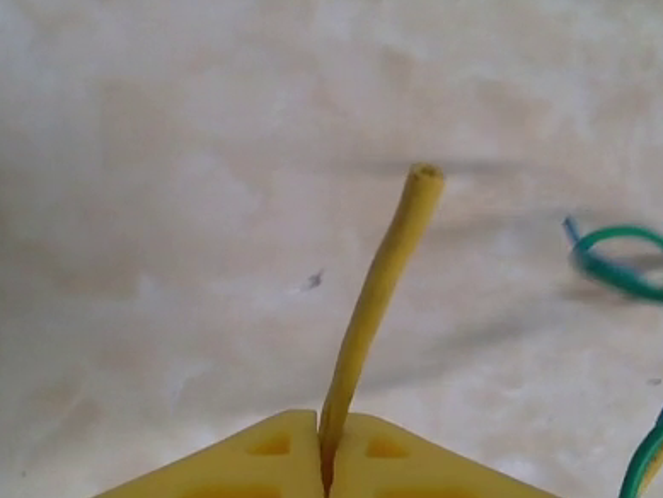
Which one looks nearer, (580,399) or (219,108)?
(219,108)

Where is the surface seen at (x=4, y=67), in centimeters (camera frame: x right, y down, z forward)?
(-7.6, -4.2, 15.2)

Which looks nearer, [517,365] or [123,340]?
[123,340]

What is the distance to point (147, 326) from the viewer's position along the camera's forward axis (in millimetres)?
163

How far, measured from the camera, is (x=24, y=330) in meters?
0.150

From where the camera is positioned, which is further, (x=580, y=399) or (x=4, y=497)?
(x=580, y=399)

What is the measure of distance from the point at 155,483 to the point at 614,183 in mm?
210

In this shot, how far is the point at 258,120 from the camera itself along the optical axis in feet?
0.588

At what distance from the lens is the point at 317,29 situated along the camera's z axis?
18.9cm

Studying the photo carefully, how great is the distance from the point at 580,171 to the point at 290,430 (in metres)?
0.178

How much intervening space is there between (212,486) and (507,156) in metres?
0.169

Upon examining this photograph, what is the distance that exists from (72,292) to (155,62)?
61 millimetres

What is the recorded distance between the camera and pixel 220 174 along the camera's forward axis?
17.3cm

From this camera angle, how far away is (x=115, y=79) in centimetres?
16.3

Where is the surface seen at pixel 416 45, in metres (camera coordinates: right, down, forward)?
(0.026, -0.063, 0.204)

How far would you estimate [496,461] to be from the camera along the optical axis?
0.206 meters

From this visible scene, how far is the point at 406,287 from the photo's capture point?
0.643ft

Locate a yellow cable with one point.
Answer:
(377,283)
